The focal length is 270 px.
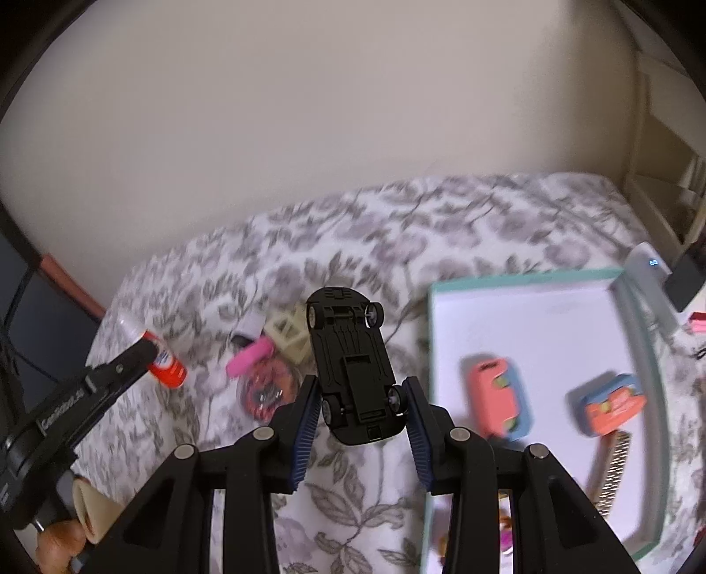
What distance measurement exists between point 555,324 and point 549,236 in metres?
0.126

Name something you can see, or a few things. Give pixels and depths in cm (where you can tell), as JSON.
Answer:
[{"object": "black toy car", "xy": [353, 360], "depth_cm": 11.4}, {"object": "pink band", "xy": [249, 358]}, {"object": "bedspread", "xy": [441, 221], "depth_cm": 32.4}, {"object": "teal-rimmed white tray", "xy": [435, 336]}, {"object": "cream clip", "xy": [289, 338], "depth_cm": 26.2}, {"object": "comb-like strip", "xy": [613, 473]}]

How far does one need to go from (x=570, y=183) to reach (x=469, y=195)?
0.191 meters

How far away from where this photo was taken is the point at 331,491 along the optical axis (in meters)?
0.197

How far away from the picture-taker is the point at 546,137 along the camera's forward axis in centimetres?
29.1

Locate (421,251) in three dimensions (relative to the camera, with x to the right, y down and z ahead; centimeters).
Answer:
(7.3, -6.9, 30.7)

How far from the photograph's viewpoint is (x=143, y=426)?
0.291 m

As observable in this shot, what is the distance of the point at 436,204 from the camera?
0.344m

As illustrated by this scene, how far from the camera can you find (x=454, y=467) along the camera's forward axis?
0.066m

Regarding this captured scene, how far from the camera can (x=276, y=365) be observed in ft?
0.820

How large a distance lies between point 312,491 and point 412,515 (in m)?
0.089

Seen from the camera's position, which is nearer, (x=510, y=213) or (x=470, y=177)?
(x=510, y=213)

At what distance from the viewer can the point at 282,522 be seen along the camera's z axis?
0.188 m

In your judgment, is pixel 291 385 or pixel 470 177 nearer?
pixel 291 385

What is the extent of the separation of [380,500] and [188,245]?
0.618m

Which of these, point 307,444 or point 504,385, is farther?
point 504,385

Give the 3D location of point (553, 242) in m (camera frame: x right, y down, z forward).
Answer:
(0.235, -0.083, 0.257)

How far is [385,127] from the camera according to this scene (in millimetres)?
339
